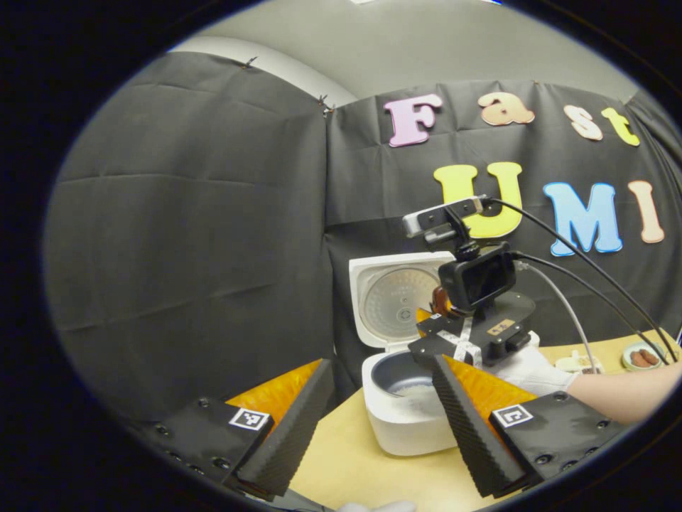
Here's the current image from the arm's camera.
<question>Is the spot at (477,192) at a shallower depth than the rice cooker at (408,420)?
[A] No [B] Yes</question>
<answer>[A] No</answer>
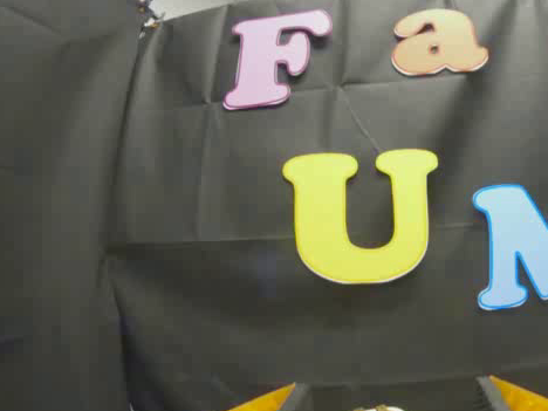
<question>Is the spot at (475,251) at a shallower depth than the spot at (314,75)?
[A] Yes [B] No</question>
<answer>[A] Yes</answer>
